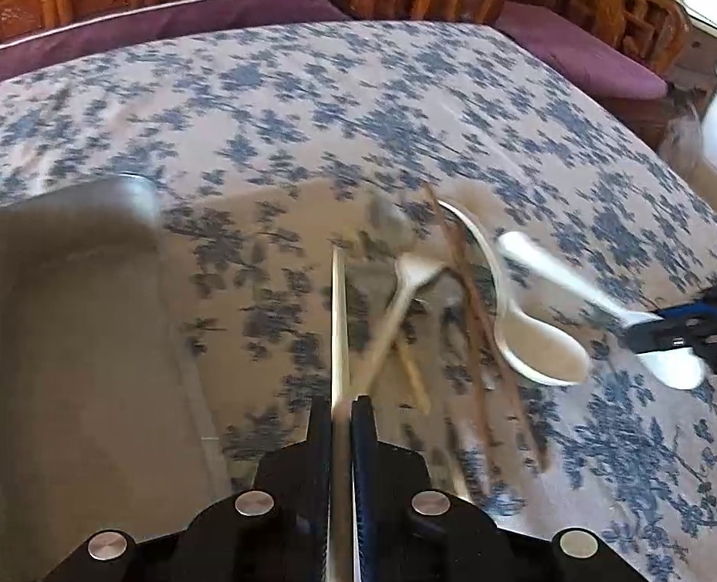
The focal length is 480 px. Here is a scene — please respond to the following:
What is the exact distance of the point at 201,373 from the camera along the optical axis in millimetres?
234

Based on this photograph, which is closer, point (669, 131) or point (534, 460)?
point (534, 460)

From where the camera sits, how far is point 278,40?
1.697ft

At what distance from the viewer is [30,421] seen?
19.7 centimetres

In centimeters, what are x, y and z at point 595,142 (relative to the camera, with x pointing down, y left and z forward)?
(-16.2, -26.1, 45.8)

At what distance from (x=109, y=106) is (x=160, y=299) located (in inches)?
10.34

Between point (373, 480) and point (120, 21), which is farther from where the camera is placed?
point (120, 21)

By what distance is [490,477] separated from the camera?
0.710ft

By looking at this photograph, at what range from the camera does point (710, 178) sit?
4.739ft

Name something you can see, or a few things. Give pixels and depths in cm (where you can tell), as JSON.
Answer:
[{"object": "pale chopstick", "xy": [339, 324]}, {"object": "grey metal tray", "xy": [58, 355], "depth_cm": 22.4}]

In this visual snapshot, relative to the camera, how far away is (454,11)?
81.9 cm

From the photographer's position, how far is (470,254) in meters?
0.314

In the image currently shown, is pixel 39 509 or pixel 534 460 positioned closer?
pixel 39 509

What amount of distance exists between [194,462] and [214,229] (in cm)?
15.7

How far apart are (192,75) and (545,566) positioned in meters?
0.509

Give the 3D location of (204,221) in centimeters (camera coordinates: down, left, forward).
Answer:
(-4.6, 10.1, 30.0)

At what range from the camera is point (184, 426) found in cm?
21.4

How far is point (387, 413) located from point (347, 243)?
119mm
